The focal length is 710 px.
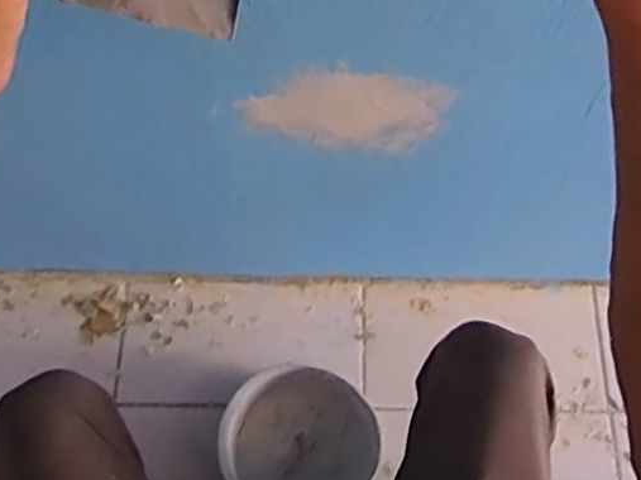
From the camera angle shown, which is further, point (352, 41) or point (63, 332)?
point (63, 332)

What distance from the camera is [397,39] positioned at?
466 mm

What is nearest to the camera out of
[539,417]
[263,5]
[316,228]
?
[263,5]

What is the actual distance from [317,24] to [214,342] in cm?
58.3

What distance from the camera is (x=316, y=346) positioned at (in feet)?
3.121

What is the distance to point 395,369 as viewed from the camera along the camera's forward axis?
93.9cm

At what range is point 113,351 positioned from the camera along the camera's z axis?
0.948m

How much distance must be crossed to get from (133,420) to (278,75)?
22.91 inches

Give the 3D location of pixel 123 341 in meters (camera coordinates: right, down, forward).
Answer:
(-0.264, 0.137, 0.952)

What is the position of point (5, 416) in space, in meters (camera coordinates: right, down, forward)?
(-0.315, 0.177, 0.710)

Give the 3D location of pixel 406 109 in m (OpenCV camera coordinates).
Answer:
(0.066, -0.099, 0.544)

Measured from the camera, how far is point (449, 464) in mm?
644

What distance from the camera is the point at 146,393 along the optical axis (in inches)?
36.78

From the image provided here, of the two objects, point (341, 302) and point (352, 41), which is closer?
point (352, 41)

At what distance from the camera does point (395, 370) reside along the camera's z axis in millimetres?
938

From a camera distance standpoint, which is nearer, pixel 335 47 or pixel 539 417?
pixel 335 47

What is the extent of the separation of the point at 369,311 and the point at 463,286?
0.134 metres

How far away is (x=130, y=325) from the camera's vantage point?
0.959 metres

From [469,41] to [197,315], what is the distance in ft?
1.997

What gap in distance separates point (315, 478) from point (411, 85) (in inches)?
21.50

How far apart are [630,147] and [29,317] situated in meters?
0.876

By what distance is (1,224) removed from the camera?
821mm

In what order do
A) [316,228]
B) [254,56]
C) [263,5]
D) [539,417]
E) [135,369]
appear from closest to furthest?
[263,5] → [254,56] → [539,417] → [316,228] → [135,369]
